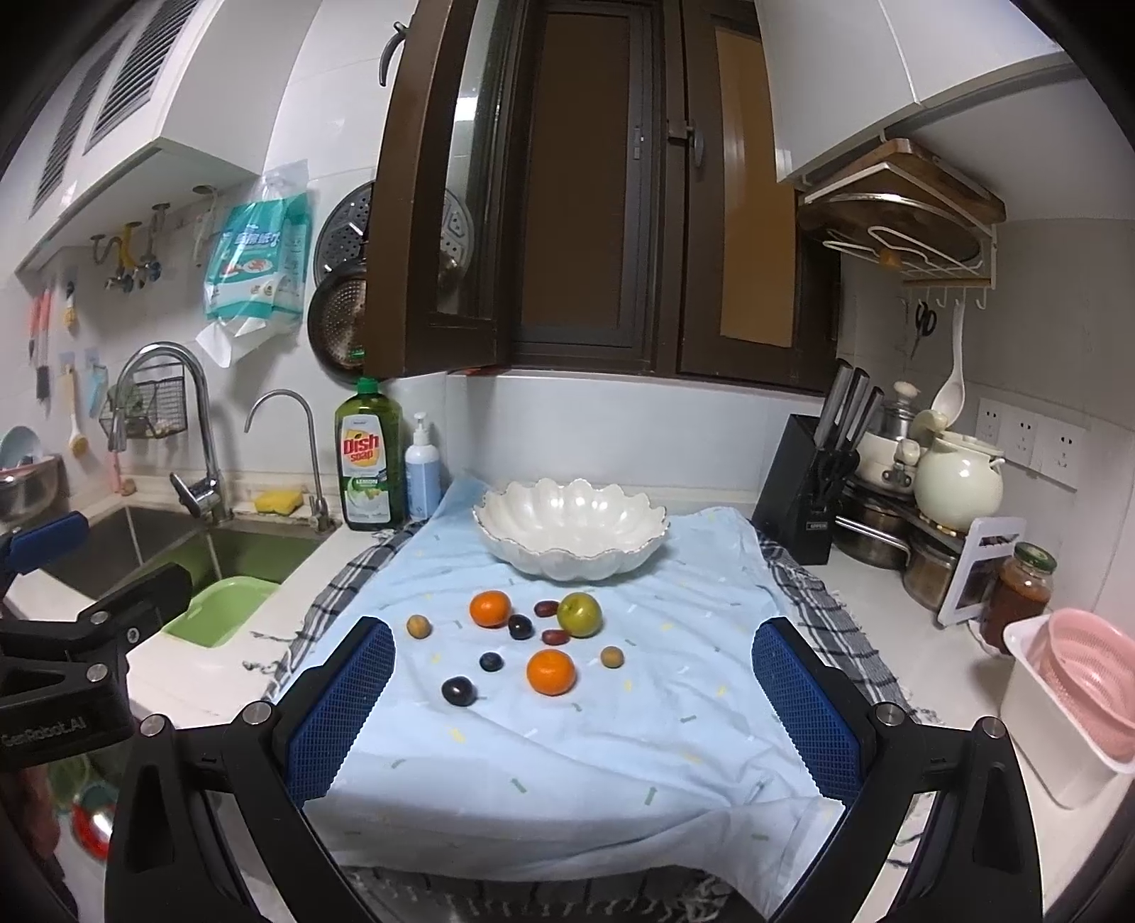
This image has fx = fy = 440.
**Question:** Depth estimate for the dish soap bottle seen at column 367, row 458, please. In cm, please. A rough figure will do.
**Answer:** It's 63 centimetres away.

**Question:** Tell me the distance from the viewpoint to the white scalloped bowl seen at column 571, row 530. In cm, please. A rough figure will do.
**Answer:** The white scalloped bowl seen at column 571, row 530 sits about 71 centimetres away.

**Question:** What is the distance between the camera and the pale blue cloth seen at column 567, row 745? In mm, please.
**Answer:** Somewhere near 312 millimetres.

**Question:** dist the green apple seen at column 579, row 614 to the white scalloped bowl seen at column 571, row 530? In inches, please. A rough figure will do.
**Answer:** It comes to 11 inches.

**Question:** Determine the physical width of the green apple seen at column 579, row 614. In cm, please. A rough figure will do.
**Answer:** 5 centimetres, roughly.

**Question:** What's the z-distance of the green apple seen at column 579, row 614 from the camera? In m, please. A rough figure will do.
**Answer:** I'd estimate 0.45 metres.

